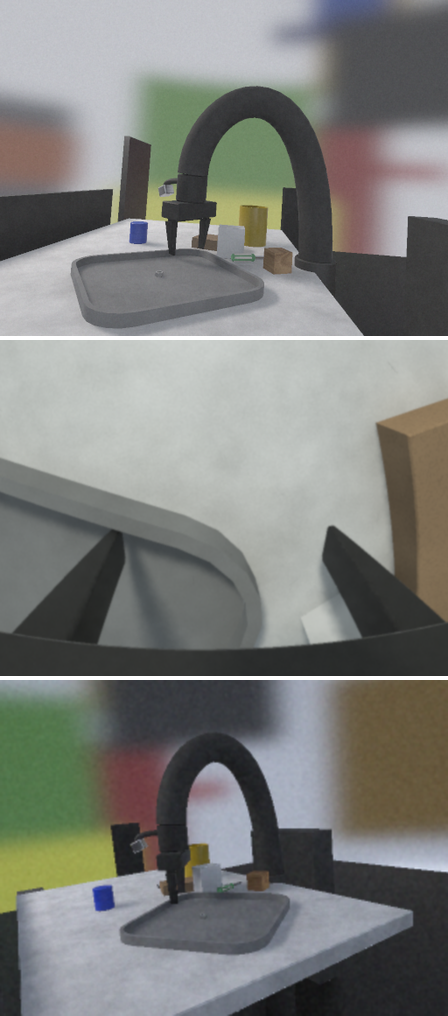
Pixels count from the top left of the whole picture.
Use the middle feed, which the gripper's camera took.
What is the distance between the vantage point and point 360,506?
0.490 ft

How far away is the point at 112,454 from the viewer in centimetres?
13.1

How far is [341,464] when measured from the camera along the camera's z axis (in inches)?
5.52

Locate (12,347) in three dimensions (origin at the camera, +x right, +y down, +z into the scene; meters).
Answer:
(-0.088, -0.067, 0.108)

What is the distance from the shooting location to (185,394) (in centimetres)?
12.4

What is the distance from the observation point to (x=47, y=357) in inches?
4.41

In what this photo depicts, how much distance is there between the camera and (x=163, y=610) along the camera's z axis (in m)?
0.162

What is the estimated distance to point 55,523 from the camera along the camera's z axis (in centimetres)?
13.9

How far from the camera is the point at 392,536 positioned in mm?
158

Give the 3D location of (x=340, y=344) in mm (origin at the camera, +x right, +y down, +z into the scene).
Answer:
(48, -66, 119)
